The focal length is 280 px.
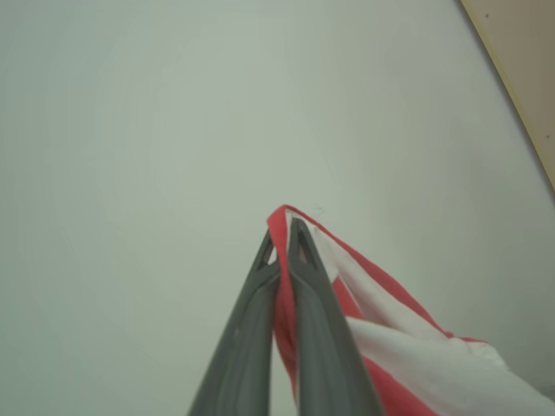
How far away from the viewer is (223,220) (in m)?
0.457

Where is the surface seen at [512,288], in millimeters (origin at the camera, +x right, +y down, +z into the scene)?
(651, 223, 733)

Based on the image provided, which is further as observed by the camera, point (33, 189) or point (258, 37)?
point (258, 37)

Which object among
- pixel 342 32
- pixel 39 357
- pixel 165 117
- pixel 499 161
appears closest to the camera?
pixel 39 357

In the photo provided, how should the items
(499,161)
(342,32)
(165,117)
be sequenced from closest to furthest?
(165,117) → (342,32) → (499,161)

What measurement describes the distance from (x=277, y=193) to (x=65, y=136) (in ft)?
1.084

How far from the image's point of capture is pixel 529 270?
0.787m

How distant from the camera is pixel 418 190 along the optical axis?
0.665 m

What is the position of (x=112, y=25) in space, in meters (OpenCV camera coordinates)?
(-0.269, -0.298, 0.457)

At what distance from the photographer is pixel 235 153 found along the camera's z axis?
1.617 ft

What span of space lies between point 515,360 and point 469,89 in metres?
0.767

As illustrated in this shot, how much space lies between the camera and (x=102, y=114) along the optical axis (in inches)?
16.52

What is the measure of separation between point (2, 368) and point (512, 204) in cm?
116.6

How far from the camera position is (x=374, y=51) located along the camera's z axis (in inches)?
27.21

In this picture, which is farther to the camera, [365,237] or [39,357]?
[365,237]

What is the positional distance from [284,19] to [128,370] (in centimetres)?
70.7

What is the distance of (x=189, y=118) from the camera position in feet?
1.553

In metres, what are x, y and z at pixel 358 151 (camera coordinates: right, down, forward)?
(0.174, -0.122, 0.606)

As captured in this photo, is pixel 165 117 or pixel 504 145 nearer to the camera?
pixel 165 117

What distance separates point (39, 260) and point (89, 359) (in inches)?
5.56

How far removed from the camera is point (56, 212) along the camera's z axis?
36.4 centimetres

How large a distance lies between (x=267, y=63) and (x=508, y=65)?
2.762 feet

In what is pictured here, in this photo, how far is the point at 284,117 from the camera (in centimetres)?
54.9
